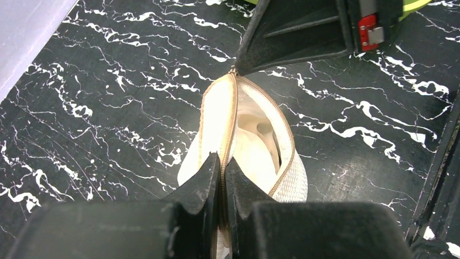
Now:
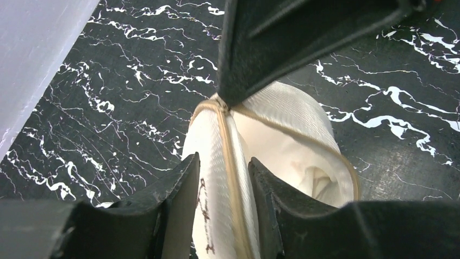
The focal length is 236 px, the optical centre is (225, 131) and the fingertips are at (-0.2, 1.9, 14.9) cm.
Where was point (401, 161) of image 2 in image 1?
[373, 167]
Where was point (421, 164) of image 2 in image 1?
[389, 170]
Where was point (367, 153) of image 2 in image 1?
[344, 161]
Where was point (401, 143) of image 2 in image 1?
[372, 151]
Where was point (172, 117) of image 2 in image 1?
[156, 124]
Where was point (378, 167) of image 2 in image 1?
[354, 173]
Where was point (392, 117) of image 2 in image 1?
[364, 128]
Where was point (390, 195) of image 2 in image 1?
[364, 198]
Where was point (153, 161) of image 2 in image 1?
[135, 168]
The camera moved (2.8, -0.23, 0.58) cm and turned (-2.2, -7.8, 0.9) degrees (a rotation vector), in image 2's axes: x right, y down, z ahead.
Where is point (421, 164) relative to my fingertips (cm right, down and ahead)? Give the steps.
Match in image 1: (389, 170)
Lens distortion: small
With the camera's turn undone = (389, 170) rotated by (2.2, 7.8, -0.9) degrees = (441, 162)
Parallax in x = 441 - 421 = 20 px
Pixels from centre = 441 - 225 = 216 px
Depth = (focal length * move right - pixels from centre * move ahead) / parallax = (236 * 2.8 - 216 * 0.58) / 20 = (660.8 - 125.28) / 20 = 535.52 / 20 = 26.8 cm
Right of the camera ≈ 22.6 cm
Down from the camera ≈ 3.7 cm
From the fingertips = (right, down, depth) - fingertips = (22.6, 3.7, 26.8) - (-0.2, 1.9, 14.9) = (22.8, 1.8, 11.9) cm
Would closing now pinch that exact spot? no
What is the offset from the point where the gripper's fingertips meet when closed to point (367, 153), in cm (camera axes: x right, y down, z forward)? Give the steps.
Match in image 1: (344, 161)
Lens distortion: small
With the camera's turn undone = (344, 161) rotated by (2.2, 7.8, -0.9) degrees = (387, 152)
Parallax in x = 387 - 367 = 20 px
Pixels from centre = 387 - 225 = 162 px
Depth = (focal length * move right - pixels from centre * move ahead) / parallax = (236 * 2.8 - 162 * 0.58) / 20 = (660.8 - 93.96) / 20 = 566.84 / 20 = 28.3 cm
Right of the camera = (x - centre x) * depth / focal length = (367 - 225) * 28.3 / 236 = 17.0 cm
Down from the camera = (y - centre y) * depth / focal length = (153 - 131) * 28.3 / 236 = 2.6 cm
From the fingertips = (right, down, depth) - fingertips = (17.0, 2.6, 28.3) - (-0.2, 1.9, 14.9) = (17.2, 0.7, 13.4) cm
Would closing now pinch that exact spot? no
